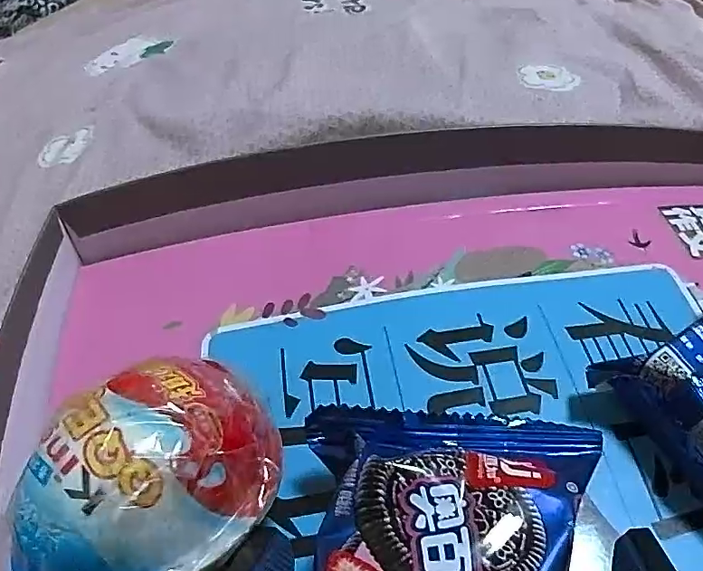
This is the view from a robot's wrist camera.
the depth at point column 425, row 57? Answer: 314 millimetres.
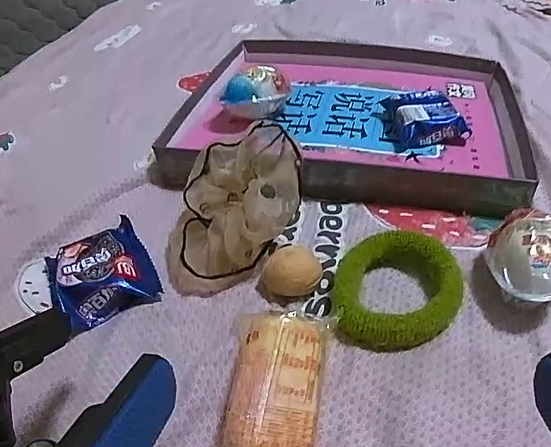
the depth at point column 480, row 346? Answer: 207 millimetres.
